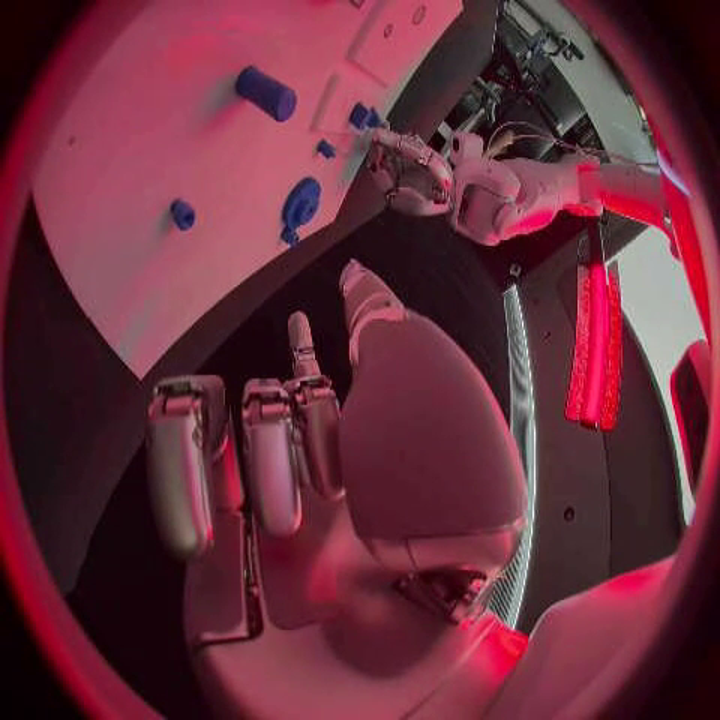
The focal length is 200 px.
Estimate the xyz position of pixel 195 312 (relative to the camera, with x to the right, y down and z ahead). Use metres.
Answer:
(-0.176, -0.042, 0.181)

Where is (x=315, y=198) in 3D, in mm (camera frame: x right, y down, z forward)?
(-50, -166, 227)

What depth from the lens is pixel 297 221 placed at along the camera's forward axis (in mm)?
230

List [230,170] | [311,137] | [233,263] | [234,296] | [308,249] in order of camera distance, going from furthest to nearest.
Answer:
[308,249] > [234,296] > [233,263] > [311,137] > [230,170]

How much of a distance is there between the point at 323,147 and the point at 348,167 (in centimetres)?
11.1

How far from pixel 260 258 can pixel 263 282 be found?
3.10 inches

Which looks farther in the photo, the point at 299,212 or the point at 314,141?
the point at 299,212

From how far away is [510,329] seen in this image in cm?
177.1

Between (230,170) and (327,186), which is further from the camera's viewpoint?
(327,186)

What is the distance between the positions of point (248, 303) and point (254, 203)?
0.175 m

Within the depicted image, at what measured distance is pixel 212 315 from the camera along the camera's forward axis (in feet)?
0.761

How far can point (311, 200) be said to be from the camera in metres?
0.221

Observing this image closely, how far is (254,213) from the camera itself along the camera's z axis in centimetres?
17.3

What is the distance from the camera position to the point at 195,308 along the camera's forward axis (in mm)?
178

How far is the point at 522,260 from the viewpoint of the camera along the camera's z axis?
1918 millimetres

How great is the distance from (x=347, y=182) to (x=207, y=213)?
262mm

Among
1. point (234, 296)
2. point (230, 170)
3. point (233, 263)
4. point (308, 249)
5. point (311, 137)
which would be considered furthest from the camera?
point (308, 249)

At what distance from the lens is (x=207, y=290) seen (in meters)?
0.181

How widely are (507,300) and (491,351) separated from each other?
1.029 m

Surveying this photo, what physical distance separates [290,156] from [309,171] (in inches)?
1.95

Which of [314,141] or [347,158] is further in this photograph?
[347,158]

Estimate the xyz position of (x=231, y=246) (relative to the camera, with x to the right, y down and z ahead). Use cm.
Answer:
(-12.7, -9.4, 17.5)

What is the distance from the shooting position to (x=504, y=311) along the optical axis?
1.953 m
